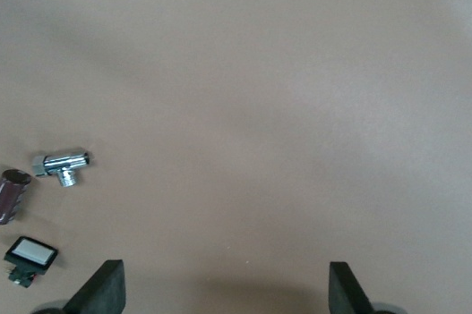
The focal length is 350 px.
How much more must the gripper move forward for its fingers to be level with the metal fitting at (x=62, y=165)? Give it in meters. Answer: 0.232 metres
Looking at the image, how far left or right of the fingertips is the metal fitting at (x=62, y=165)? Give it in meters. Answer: 0.202 metres to the left
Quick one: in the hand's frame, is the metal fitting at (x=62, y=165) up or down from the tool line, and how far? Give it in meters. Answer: 0.023 metres up
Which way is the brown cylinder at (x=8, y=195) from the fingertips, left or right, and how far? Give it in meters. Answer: 0.263 metres to the left
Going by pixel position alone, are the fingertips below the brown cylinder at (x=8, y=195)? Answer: yes
